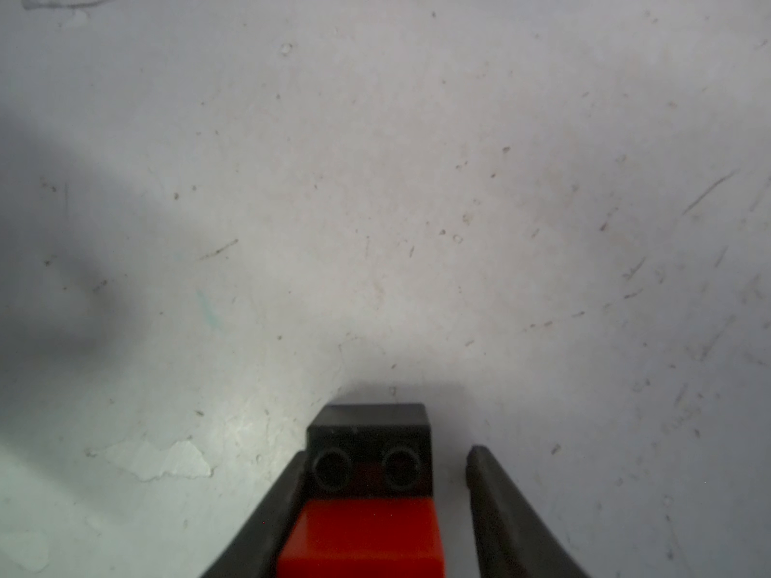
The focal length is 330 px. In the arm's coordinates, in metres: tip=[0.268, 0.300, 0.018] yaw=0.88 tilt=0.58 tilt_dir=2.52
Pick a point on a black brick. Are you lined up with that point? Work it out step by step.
Black brick: at (370, 451)
Going straight down, the gripper lands at: (389, 468)
Error right in the picture: about -0.003 m
Error up in the picture: about 0.010 m
Picture right, in the arm's axes = (cos(yaw), sin(yaw)) = (cos(0.88), sin(0.88)) = (0.637, 0.771)
Picture up, in the arm's axes = (-sin(yaw), cos(yaw)) = (-0.771, 0.637)
Move = error right * picture right + error up * picture up = -0.003 * (0.637, 0.771) + 0.010 * (-0.771, 0.637) = (-0.010, 0.004) m
New position = tip + move = (0.268, 0.300) + (-0.010, 0.004) = (0.258, 0.304) m
Distance to move = sqrt((-0.010)^2 + 0.004^2) = 0.011 m
Lined up (within 0.02 m)? 0.011 < 0.02, so yes
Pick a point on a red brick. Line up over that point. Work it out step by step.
Red brick: at (361, 538)
Going straight down, the gripper lands at: (389, 468)
Error right in the picture: about -0.004 m
Error up in the picture: about -0.001 m
Picture right, in the arm's axes = (cos(yaw), sin(yaw)) = (cos(0.88), sin(0.88)) = (0.637, 0.771)
Picture up, in the arm's axes = (-sin(yaw), cos(yaw)) = (-0.771, 0.637)
Move = error right * picture right + error up * picture up = -0.004 * (0.637, 0.771) + (-0.001) * (-0.771, 0.637) = (-0.002, -0.004) m
New position = tip + move = (0.268, 0.300) + (-0.002, -0.004) = (0.266, 0.296) m
Distance to move = sqrt((-0.002)^2 + (-0.004)^2) = 0.004 m
Lined up before the move (within 0.02 m)? 0.004 < 0.02, so yes
